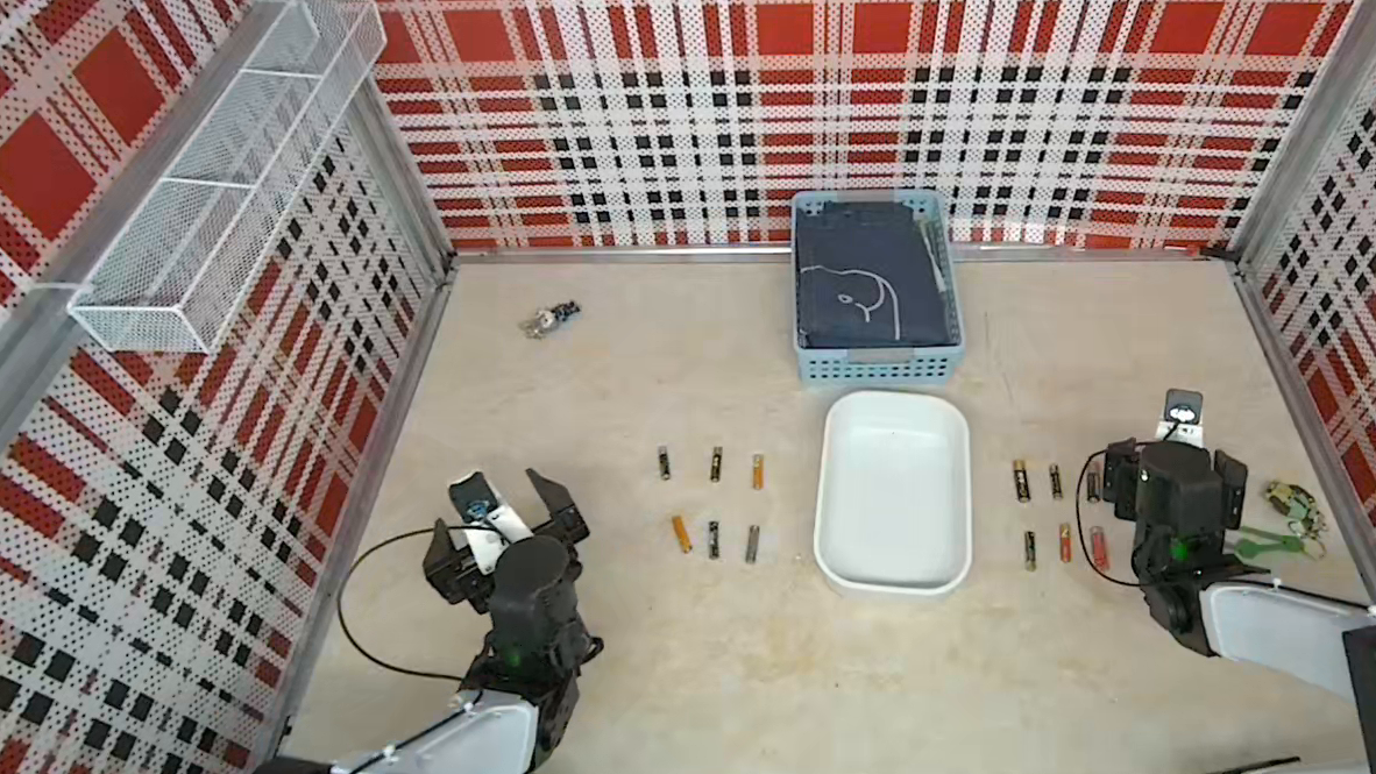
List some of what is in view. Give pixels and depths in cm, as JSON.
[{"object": "white wire mesh shelf", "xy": [184, 265], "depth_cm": 70.7}, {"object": "small toy figure keychain", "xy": [536, 326], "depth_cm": 113.0}, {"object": "folded dark blue garment", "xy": [870, 274], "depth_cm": 109.7}]
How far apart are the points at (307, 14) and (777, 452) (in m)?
0.70
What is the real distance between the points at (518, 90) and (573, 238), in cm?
26.1
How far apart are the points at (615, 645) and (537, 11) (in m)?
0.71
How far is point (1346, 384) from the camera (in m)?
1.06
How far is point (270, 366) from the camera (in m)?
0.90
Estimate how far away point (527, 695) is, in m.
0.65
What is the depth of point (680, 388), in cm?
108.9
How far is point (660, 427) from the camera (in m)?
1.07
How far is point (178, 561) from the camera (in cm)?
76.2
